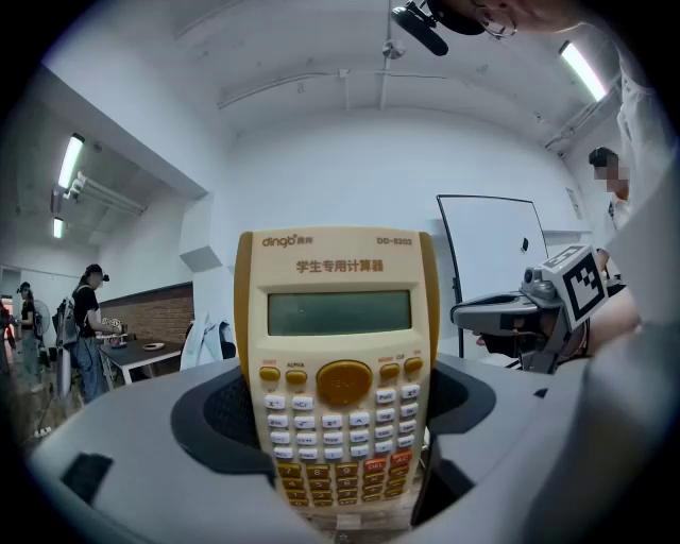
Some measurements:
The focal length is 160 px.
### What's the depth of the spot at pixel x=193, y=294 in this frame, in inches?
It's about 48.1 in away.

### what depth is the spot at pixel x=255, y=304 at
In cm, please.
Looks like 7.3 cm.

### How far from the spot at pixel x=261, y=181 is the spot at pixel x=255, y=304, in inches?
roughly 67.6 in

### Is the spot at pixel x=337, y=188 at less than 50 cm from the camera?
Nope

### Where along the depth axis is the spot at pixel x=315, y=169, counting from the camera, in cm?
Close to 130.6 cm.

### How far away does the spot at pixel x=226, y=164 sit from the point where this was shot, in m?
It's 1.429 m away.

